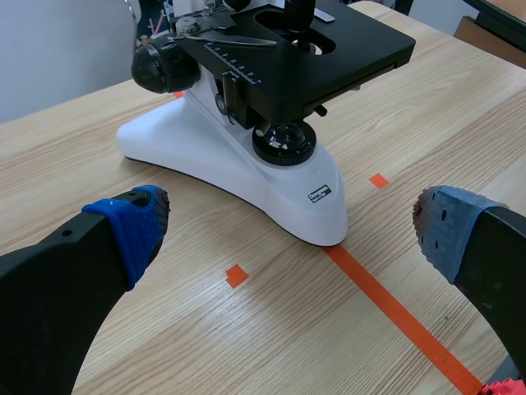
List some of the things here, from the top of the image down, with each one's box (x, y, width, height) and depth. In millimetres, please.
- black and white microscope: [118, 0, 297, 246]; 207 mm
- orange tape square: [369, 174, 21, 15]; 404 mm
- orange tape strip: [324, 245, 159, 150]; 270 mm
- orange tape square: [226, 265, 23, 23]; 323 mm

